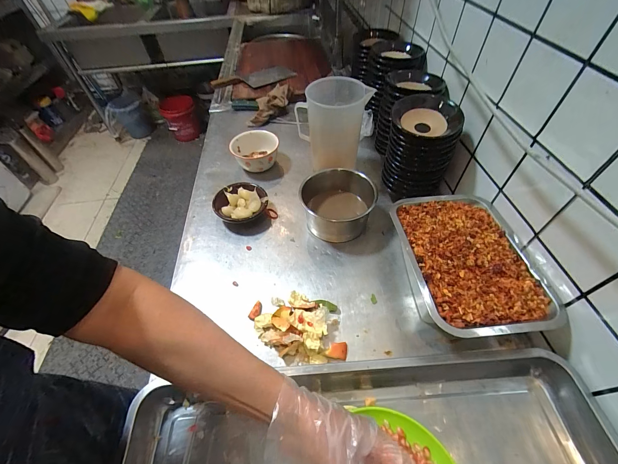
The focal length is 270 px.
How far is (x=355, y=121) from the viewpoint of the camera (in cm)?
59.2

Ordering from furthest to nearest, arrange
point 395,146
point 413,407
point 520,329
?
point 395,146 → point 413,407 → point 520,329

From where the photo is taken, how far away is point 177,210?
1790 millimetres

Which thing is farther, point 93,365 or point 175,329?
point 93,365

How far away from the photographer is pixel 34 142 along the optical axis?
6.023 ft

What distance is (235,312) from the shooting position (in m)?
0.485

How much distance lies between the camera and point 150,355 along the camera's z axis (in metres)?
0.267

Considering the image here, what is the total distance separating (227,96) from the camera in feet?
3.543

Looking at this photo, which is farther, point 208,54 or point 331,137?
point 208,54

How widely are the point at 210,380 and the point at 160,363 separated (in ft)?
0.167

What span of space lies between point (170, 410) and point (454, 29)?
0.871 meters

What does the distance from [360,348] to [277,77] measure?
1013 mm

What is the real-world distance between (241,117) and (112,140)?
1.961 meters

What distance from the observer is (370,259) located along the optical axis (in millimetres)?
551

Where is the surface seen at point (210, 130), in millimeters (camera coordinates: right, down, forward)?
(-310, -317, 863)

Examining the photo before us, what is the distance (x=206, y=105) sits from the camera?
2.270 meters

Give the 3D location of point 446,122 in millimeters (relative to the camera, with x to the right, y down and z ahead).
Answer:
(253, -201, 504)

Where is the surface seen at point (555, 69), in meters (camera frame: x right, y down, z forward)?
(0.329, -0.217, 0.366)

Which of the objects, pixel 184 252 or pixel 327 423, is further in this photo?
pixel 184 252

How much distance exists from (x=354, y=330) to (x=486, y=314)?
0.195 m

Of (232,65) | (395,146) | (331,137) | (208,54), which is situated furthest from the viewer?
(208,54)

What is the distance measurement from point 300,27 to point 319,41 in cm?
11.7

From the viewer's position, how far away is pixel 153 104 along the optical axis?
212.8 cm
